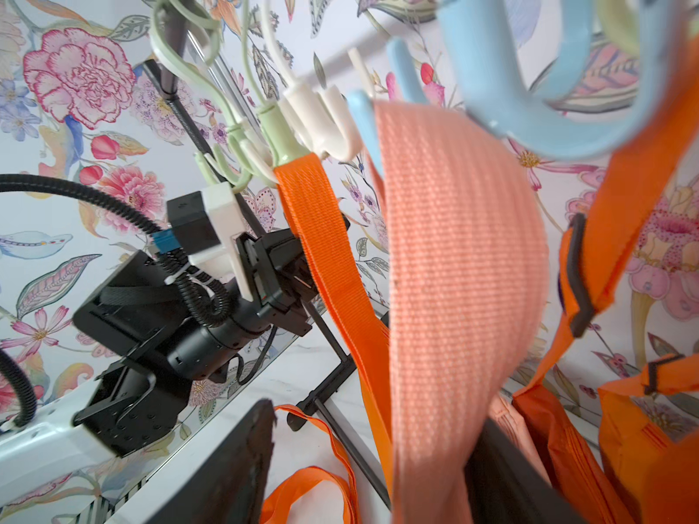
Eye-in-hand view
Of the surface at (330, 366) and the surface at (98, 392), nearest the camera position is the surface at (98, 392).
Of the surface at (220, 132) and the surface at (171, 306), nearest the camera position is the surface at (171, 306).
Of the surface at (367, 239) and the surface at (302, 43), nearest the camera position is the surface at (302, 43).
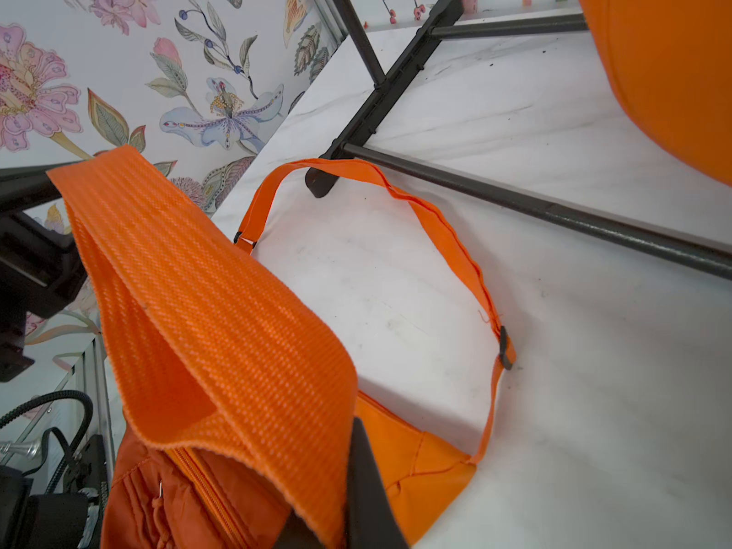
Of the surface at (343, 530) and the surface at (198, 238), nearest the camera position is the surface at (343, 530).
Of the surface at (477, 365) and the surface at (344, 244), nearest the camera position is the surface at (477, 365).
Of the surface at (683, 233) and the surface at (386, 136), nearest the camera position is the surface at (683, 233).
